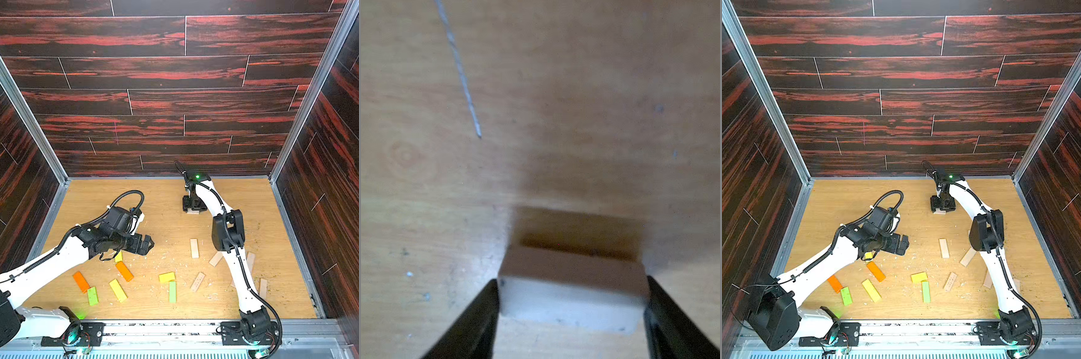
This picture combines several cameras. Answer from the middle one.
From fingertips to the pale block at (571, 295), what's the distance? 16 millimeters
